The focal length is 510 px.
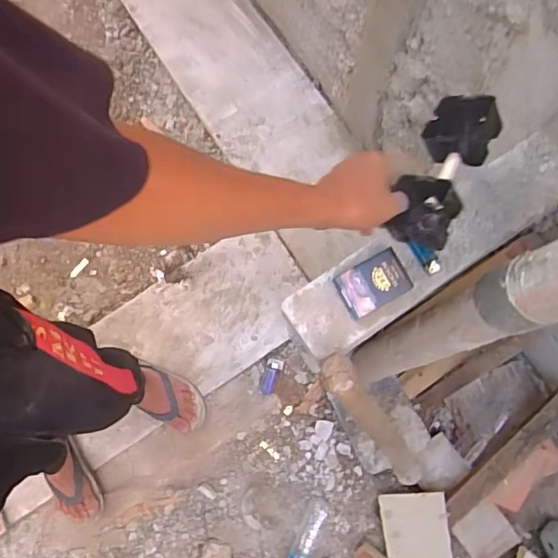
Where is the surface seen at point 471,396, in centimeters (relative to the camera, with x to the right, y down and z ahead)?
(44.4, 27.1, 118.9)

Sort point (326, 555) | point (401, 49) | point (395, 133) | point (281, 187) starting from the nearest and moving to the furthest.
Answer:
1. point (281, 187)
2. point (401, 49)
3. point (395, 133)
4. point (326, 555)

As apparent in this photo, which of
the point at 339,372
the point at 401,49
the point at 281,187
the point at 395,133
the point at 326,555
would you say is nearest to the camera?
the point at 281,187

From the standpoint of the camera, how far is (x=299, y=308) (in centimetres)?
68.1

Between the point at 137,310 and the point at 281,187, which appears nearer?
the point at 281,187

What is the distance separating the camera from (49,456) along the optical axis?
1076 millimetres

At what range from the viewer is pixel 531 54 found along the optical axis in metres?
0.630

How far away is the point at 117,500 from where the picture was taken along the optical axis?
1.208 meters

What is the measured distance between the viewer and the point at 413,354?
92.9cm

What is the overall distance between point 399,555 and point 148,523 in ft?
1.889

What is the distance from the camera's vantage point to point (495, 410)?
114.0cm

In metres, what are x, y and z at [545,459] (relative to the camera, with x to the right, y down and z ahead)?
(0.561, 0.379, 1.085)

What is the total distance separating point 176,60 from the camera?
4.530 ft

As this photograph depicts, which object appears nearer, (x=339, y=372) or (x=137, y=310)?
(x=339, y=372)

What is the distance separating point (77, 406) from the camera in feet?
2.376

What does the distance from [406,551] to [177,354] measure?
68.3 cm

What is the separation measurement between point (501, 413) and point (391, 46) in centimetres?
79.2

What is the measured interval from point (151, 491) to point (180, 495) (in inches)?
2.72

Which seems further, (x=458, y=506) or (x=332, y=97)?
(x=332, y=97)

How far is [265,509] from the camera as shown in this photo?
1.080 metres

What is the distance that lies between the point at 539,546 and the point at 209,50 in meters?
1.449

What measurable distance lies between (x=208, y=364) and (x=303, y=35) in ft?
2.714

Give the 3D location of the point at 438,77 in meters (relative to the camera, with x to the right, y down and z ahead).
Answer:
(0.263, -0.332, 0.843)
